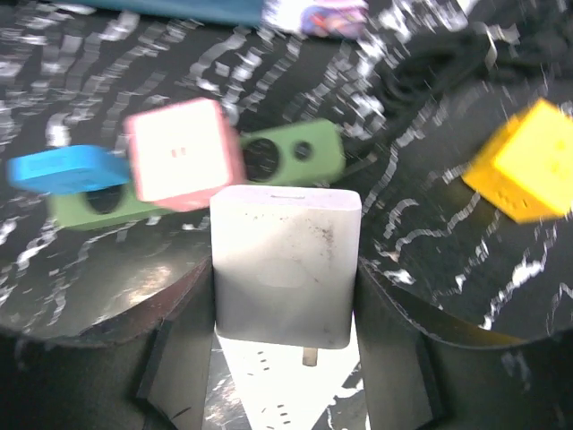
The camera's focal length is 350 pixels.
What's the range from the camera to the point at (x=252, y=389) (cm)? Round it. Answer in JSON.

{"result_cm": 27}

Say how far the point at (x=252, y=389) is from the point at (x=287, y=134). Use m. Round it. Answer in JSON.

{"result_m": 0.20}

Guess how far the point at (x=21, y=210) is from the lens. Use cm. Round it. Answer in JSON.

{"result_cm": 33}

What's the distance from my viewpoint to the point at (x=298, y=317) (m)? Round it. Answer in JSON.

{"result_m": 0.13}

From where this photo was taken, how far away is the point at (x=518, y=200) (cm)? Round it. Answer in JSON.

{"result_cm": 26}

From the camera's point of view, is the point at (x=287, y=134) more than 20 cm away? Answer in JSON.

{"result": true}

